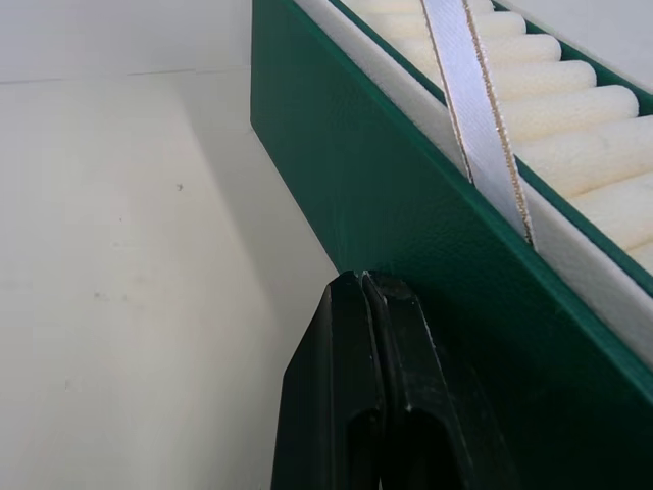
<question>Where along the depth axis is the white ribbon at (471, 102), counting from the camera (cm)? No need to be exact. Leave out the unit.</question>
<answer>7</answer>
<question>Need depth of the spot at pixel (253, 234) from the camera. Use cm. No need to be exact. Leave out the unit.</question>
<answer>14</answer>
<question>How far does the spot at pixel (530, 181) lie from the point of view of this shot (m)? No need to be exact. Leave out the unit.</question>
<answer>0.07</answer>
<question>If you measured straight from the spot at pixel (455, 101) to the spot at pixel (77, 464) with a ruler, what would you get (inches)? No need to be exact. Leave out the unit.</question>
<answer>4</answer>
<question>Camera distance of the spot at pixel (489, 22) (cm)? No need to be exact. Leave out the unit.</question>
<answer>13</answer>
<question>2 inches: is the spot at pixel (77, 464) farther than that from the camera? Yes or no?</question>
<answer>yes</answer>
